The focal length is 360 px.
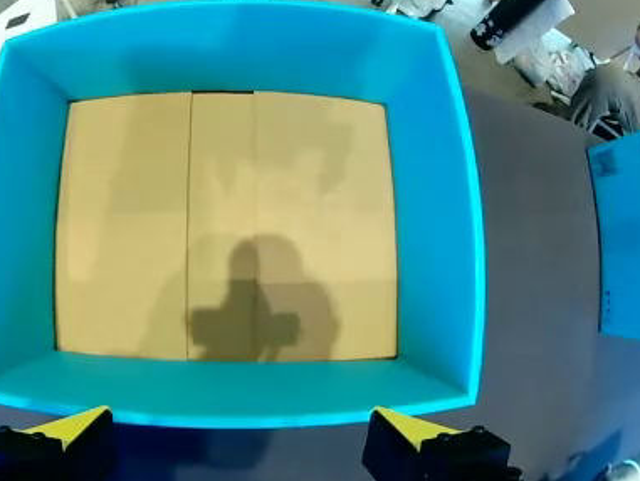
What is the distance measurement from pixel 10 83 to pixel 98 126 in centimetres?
12.3

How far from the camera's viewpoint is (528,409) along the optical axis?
15.76 inches

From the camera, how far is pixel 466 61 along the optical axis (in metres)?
1.45

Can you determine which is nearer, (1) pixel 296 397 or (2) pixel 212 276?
(1) pixel 296 397

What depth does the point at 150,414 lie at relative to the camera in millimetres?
176

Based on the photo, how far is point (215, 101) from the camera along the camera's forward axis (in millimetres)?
342

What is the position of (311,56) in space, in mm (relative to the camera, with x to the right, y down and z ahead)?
(0, -167, 294)

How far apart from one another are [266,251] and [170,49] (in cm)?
21.0

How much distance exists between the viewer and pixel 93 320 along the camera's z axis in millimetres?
291

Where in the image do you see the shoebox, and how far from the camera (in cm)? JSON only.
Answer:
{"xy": [10, 236], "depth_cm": 21.1}

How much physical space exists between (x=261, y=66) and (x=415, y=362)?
31.1cm

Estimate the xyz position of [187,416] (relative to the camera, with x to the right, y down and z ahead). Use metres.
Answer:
(-0.076, 0.104, 0.181)

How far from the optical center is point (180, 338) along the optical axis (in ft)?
1.02

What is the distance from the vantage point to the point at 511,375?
39.5 centimetres

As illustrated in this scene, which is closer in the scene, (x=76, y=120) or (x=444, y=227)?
(x=444, y=227)

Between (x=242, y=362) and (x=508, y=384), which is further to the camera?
(x=508, y=384)

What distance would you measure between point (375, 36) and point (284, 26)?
0.246ft

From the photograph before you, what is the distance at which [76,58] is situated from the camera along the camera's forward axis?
9.21 inches
